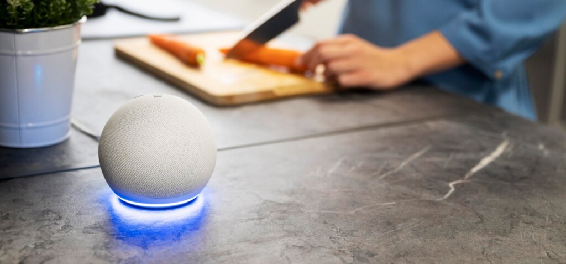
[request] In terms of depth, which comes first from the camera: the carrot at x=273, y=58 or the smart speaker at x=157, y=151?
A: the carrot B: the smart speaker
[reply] B: the smart speaker
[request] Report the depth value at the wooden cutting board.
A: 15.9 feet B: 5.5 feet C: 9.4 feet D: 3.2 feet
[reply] B: 5.5 feet
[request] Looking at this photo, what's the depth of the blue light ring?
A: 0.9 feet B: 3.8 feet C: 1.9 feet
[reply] B: 3.8 feet
